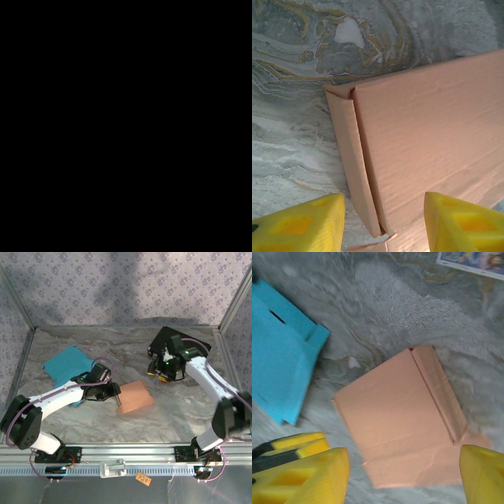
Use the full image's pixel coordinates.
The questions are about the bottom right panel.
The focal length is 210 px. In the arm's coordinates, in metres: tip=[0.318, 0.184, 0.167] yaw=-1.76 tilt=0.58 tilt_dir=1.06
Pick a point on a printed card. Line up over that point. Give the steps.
Printed card: at (496, 265)
Where the gripper would land: (478, 378)
Gap right in the picture ≈ 0.011 m
Gap up in the picture ≈ 0.103 m
Picture right, in the arm's axes = (cos(yaw), sin(yaw)) = (cos(-1.76), sin(-1.76)) = (-0.188, -0.982)
Picture up, in the arm's axes = (-sin(yaw), cos(yaw)) = (0.982, -0.188)
Move = gap right * picture right + gap up * picture up = 0.011 * (-0.188, -0.982) + 0.103 * (0.982, -0.188) = (0.099, -0.030) m
Goal = tip + move = (0.318, 0.184) + (0.099, -0.030) = (0.417, 0.154) m
Distance to move = sqrt(0.099^2 + (-0.030)^2) = 0.103 m
Lined up already (within 0.02 m)? 0.103 >= 0.02, so no
